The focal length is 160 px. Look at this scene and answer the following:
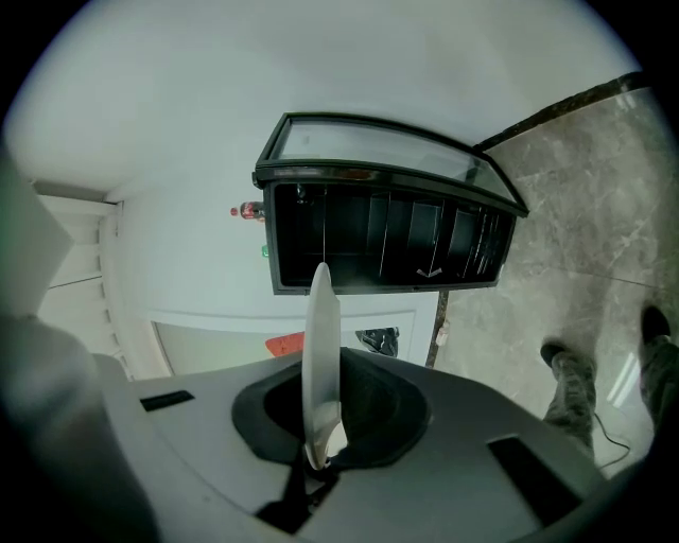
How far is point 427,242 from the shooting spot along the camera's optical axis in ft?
2.714

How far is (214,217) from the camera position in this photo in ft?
2.324

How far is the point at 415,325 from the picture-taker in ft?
3.312

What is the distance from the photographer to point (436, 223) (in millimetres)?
796

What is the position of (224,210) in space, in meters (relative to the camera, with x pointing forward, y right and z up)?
(0.703, -0.598, 0.311)

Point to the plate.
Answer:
(320, 351)

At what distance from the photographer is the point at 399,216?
762mm

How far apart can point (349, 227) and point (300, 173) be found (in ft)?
1.408

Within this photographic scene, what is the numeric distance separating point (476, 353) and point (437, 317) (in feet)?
1.195

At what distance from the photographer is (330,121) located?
0.498 metres

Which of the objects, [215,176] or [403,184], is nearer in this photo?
[403,184]

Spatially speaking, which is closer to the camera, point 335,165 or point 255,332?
point 335,165

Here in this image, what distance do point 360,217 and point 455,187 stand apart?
44.0cm

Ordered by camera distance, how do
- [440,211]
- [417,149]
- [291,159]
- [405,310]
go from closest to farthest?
[291,159] → [417,149] → [440,211] → [405,310]

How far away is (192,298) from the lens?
820mm

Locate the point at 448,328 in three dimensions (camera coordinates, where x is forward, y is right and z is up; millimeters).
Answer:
(983, 780, -416)

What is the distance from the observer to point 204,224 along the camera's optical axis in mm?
710

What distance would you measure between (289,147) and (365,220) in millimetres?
461
